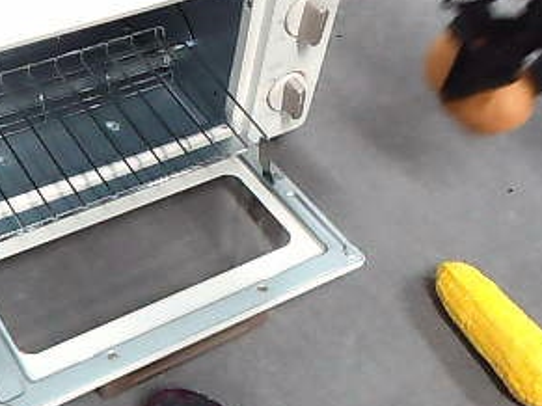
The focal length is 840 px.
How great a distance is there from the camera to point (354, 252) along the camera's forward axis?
24.72 inches

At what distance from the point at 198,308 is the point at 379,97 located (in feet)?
1.120

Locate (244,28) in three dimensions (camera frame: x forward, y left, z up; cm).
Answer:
(62.1, 1.9, 12.5)

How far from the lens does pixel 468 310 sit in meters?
0.642

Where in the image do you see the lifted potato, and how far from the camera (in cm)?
[490,112], 64.0 cm

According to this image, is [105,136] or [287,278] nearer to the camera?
[287,278]

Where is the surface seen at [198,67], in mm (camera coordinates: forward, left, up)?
(715, 61, 113)

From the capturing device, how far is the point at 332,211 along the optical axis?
71.9 centimetres

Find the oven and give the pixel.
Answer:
(58, 49)

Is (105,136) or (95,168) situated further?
(105,136)

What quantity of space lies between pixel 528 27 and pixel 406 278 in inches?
8.21

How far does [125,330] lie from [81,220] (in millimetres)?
110

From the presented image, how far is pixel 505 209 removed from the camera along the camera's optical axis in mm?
755

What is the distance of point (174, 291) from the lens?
63.6 cm

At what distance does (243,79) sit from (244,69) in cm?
1.1

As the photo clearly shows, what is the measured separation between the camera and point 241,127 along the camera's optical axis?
70.0 cm

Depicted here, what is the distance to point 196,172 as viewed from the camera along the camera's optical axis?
67.0 centimetres

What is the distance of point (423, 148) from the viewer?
79.2 centimetres
